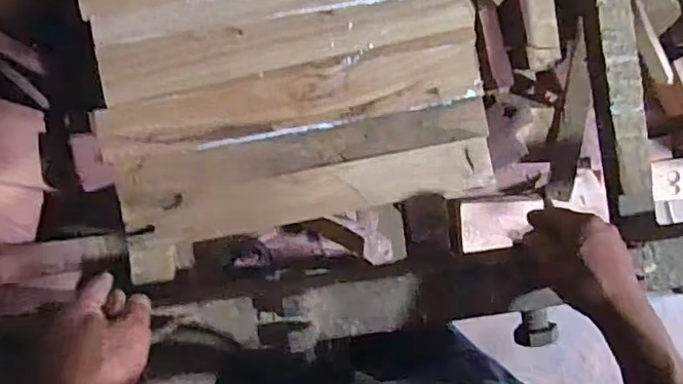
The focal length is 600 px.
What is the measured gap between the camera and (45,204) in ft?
4.52

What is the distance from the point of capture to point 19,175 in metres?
1.34

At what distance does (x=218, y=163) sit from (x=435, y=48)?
0.27 metres

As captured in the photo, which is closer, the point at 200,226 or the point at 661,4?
the point at 200,226

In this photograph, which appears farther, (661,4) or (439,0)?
(661,4)

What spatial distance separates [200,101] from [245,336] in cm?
24.8

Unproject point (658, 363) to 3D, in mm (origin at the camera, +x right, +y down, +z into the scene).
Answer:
(244, 132, 434)

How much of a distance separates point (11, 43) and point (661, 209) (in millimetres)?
1488

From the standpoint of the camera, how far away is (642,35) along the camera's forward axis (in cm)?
118.7

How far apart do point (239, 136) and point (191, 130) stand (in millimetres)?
49

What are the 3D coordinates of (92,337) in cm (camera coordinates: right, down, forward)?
(-19.2, 11.5, 50.1)

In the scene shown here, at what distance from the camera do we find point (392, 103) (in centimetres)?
66.5

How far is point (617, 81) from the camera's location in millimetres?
671

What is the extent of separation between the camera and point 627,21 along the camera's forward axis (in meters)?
0.68

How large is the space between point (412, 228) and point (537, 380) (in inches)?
35.42

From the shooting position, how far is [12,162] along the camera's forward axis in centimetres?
133.4

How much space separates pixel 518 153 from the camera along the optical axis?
3.840 ft

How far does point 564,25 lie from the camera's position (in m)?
1.15

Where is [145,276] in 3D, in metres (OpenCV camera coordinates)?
(-0.206, 0.091, 0.674)

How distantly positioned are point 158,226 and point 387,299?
258mm

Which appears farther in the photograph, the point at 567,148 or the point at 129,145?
the point at 567,148
